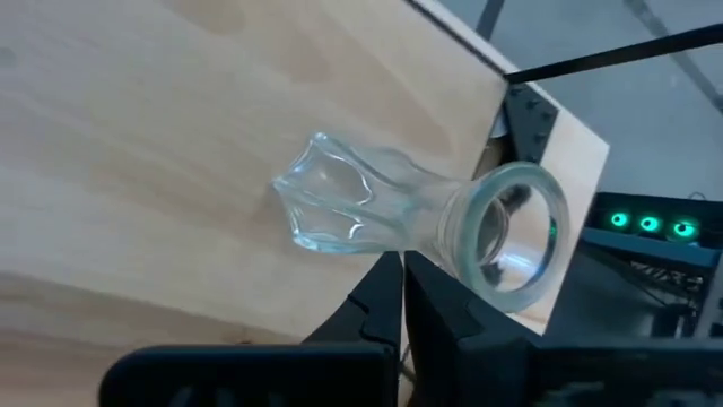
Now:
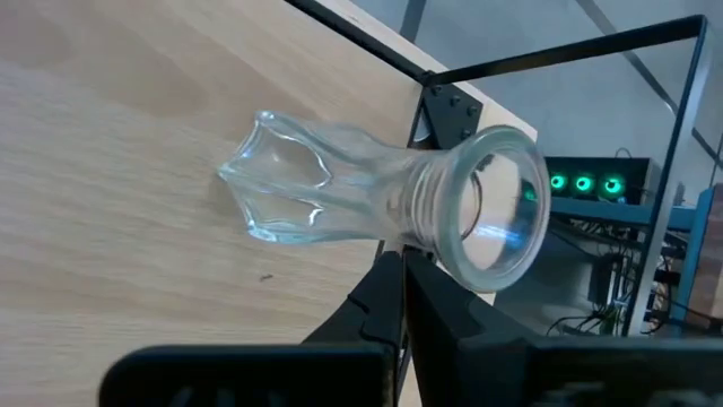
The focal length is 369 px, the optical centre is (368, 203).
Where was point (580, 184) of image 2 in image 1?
[645, 224]
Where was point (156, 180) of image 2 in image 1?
[284, 134]
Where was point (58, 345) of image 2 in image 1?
[196, 258]
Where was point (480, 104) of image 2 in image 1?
[556, 110]
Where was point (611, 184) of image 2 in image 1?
[682, 227]
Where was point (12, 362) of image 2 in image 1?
[165, 264]
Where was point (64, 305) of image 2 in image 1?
[205, 226]
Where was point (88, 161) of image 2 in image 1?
[238, 111]
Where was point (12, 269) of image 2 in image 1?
[176, 189]
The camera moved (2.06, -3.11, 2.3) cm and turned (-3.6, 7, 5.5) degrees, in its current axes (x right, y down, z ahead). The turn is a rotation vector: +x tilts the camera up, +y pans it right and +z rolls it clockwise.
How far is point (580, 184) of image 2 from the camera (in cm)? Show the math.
Match in image 1: (645, 224)
Lens distortion: small
Without the rotation = (645, 224) rotated by (3.6, -7, -5.5) degrees = (580, 178)
Shift in y = 178 − 184 = -6 px, too small to triangulate
Depth ≈ 164.5 cm
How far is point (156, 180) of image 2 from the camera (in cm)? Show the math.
Match in image 1: (284, 134)
Lens distortion: small
Without the rotation = (284, 134) rotated by (3.6, -7, -5.5) degrees = (226, 118)
Shift in x = 226 − 156 = 70 px
Pixels from centre = 226 − 368 = -142 px
Depth = (focal length × move right − pixels from centre × move ahead) / shift = (369 × 2.06 − (-142) × 2.3) / 70 = (760.14 − (-326.6)) / 70 = 1086.74 / 70 = 15.5 cm
